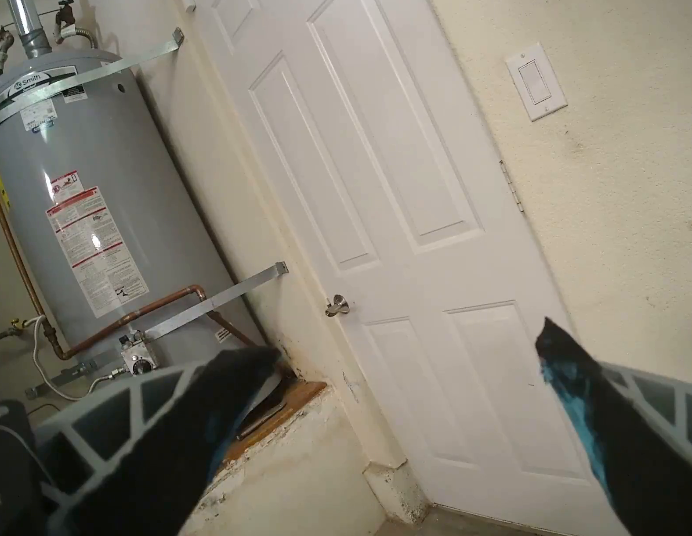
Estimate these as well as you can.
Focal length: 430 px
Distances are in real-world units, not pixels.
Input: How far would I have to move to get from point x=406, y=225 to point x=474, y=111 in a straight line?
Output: around 0.35 meters
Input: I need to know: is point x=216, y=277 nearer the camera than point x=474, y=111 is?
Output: no
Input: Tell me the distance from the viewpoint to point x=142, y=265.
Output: around 1.42 meters
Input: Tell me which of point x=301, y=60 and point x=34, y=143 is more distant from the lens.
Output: point x=34, y=143
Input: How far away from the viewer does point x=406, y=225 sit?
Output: around 1.05 meters
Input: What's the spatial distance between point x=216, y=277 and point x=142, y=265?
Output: around 0.27 meters
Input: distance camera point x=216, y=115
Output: around 1.42 meters
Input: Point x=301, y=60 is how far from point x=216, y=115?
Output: around 0.46 meters
